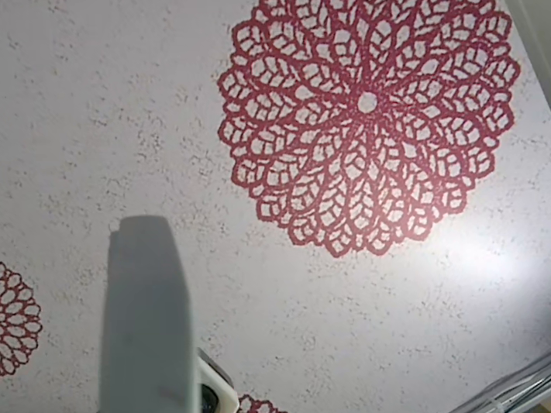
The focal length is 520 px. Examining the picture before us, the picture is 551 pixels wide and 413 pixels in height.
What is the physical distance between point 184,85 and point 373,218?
0.308 meters

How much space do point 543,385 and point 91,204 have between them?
68.8 centimetres

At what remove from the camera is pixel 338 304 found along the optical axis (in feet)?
2.542

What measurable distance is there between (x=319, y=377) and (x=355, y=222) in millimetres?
219

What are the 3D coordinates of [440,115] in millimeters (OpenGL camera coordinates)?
(200, 110, -761)

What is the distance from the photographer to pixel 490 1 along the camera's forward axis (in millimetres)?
750

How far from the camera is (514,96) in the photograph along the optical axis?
78.6 cm

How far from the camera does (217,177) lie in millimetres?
690

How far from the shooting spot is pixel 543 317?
86.9 cm

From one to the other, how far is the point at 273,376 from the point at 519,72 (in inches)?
19.58

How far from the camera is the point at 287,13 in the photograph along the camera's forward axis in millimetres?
677

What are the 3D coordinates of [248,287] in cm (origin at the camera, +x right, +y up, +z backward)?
(-4.6, -10.7, -73.2)

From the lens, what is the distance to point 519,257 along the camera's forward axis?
838 mm

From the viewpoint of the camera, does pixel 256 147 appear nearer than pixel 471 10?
Yes

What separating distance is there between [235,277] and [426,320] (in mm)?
286

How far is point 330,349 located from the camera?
0.786 m

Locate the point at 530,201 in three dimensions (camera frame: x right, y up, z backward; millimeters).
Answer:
(328, 3, -824)

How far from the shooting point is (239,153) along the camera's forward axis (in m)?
0.692

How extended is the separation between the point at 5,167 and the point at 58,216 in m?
0.089

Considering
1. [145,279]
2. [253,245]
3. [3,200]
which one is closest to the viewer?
[145,279]

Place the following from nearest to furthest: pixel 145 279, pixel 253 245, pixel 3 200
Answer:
pixel 145 279 < pixel 3 200 < pixel 253 245

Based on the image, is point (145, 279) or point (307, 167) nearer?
point (145, 279)

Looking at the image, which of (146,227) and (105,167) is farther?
(105,167)
